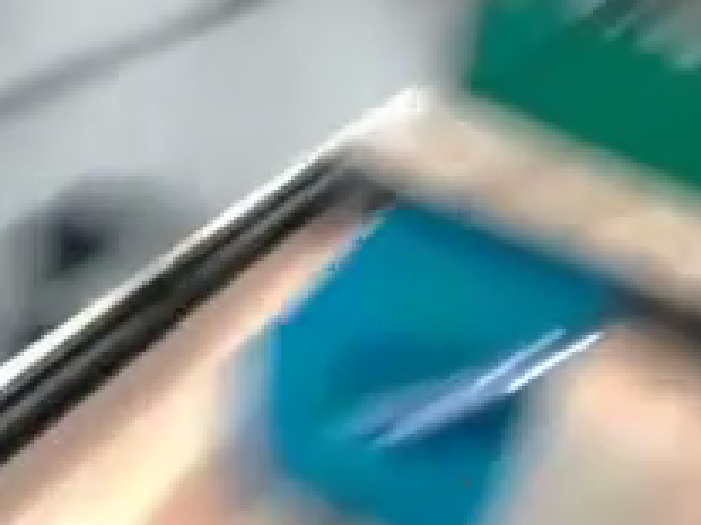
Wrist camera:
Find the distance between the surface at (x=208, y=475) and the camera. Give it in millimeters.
Approximately 500 mm.
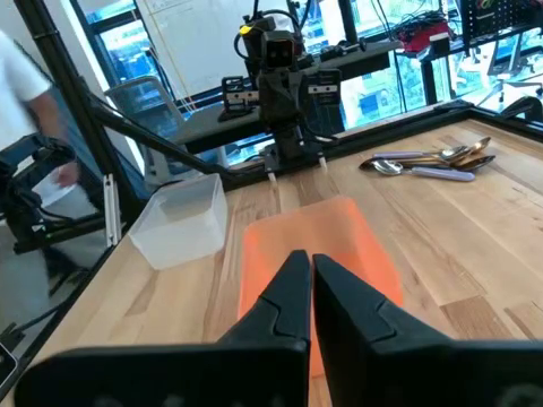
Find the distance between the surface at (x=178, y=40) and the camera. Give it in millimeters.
Approximately 3031 mm.
